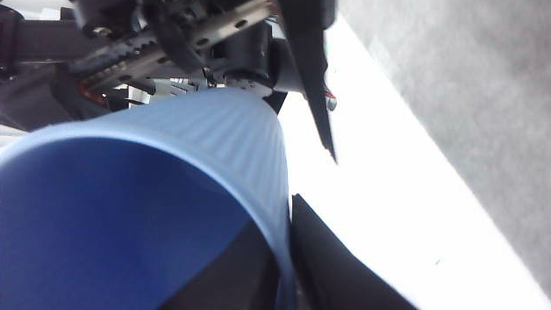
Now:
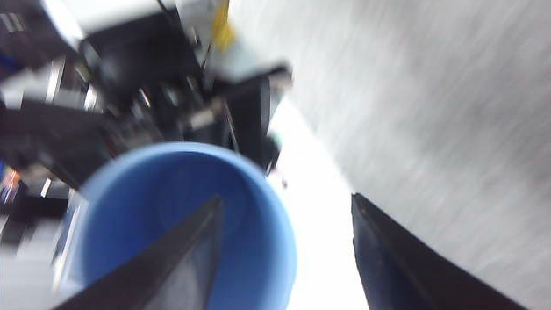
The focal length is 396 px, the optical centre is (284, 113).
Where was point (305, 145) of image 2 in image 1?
[357, 60]
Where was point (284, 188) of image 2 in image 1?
[332, 109]
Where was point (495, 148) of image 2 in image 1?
out of view
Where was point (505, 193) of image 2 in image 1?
out of view
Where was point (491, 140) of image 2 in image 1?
out of view
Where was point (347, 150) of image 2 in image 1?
[411, 66]
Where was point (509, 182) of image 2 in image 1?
out of view
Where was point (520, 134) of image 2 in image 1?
out of view
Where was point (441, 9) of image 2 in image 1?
out of view
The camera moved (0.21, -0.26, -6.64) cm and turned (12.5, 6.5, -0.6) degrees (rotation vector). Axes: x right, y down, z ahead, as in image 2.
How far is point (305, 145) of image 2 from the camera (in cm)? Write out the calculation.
Match in image 1: (357, 60)
Lens distortion: small
Without the rotation = (357, 60) rotated by (-12.5, -6.5, 0.6) degrees = (311, 148)
Disparity in x = 311 - 305 = 6 px, too small to triangulate
Depth: about 48.8 cm
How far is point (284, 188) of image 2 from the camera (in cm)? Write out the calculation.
Match in image 1: (332, 109)
Lens distortion: small
Without the rotation = (332, 109) rotated by (-12.5, -6.5, 0.6) degrees = (287, 197)
Disparity in y = 197 - 188 = 9 px, too small to triangulate
Depth: about 51.2 cm
